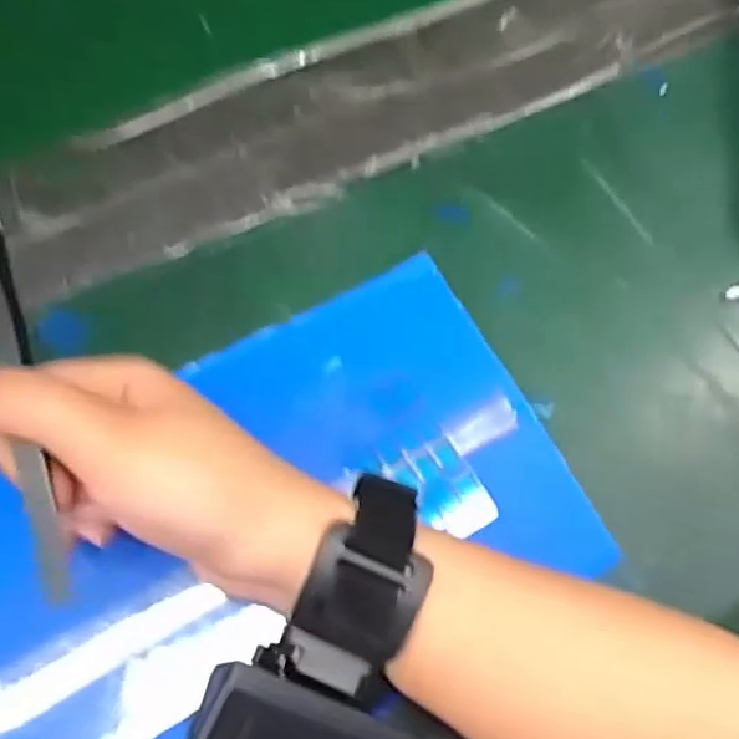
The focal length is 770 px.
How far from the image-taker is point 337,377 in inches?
12.81

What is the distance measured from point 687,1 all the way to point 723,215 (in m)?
0.142

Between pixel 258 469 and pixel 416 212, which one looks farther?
pixel 416 212

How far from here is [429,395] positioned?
322 mm

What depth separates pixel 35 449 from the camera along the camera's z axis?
22.7 cm

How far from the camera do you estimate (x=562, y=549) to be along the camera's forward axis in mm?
297

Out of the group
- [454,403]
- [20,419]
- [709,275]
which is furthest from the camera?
[709,275]

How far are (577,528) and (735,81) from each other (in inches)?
10.81

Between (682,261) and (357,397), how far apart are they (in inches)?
6.91

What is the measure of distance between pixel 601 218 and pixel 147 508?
256 millimetres

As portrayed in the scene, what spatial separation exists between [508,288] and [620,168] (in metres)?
0.093

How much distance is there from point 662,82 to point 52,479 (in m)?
0.360

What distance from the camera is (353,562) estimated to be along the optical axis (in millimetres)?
231

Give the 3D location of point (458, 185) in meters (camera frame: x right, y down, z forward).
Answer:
(0.044, -0.089, 0.379)

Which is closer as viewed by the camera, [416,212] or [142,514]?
[142,514]

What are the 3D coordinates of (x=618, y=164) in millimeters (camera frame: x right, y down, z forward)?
(125, -102, 387)

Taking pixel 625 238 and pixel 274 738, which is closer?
pixel 274 738

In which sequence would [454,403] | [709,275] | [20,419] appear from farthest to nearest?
[709,275] > [454,403] > [20,419]

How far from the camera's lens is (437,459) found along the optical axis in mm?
310

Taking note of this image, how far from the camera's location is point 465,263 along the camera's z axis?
0.359 metres

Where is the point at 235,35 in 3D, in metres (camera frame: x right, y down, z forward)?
(-0.180, -0.450, 1.062)

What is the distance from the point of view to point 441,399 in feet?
1.054

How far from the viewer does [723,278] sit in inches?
14.50
